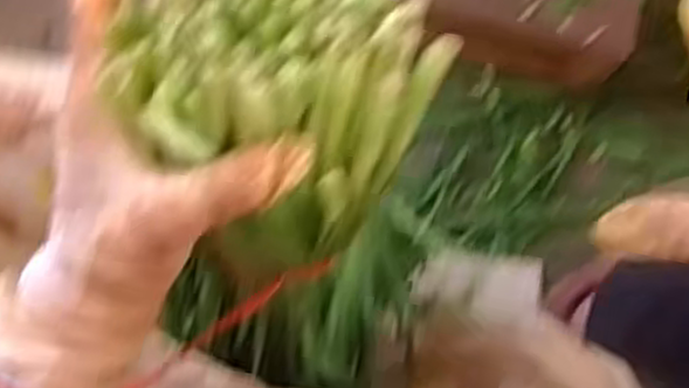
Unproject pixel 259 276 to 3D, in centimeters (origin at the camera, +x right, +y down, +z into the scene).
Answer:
(-3.7, 3.5, 38.1)

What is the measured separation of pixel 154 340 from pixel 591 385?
26.5 cm

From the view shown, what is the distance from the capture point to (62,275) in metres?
0.32

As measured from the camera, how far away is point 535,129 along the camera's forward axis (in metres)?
0.82

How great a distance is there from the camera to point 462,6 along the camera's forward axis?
2.401 feet

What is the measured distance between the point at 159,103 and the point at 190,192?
0.105 feet

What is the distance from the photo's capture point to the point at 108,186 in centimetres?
31.0

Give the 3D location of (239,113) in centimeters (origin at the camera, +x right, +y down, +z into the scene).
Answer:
(-3.5, -2.7, 29.5)

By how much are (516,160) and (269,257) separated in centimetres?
51.5

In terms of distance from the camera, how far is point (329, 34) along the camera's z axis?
29.7cm

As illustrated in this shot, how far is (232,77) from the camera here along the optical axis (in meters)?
0.29

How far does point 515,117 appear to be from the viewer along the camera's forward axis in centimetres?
82.9

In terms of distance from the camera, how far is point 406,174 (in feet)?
2.82

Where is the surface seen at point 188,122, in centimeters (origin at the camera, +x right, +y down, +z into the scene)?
(-5.2, -2.5, 29.4)

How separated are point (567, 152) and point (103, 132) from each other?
1.987 feet

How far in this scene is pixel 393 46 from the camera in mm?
294
